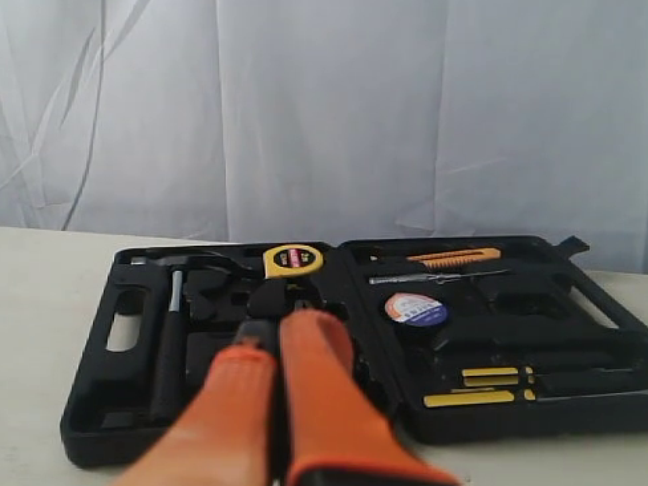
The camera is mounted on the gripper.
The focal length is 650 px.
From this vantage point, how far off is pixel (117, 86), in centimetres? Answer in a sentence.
From the lens, pixel (117, 86) is about 73.7 cm away.

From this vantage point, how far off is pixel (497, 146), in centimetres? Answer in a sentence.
From the lens, pixel (497, 146) is about 70.1 cm away.

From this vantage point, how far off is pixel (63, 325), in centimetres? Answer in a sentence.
From the lens, pixel (63, 325) is about 56.8 cm away.

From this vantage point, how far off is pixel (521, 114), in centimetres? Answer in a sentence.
From the lens, pixel (521, 114) is about 68.4 cm away.

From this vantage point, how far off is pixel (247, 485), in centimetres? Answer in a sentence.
From the lens, pixel (247, 485) is about 6.9 cm away.

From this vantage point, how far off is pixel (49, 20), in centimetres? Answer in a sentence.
From the lens, pixel (49, 20) is about 71.5 cm away.

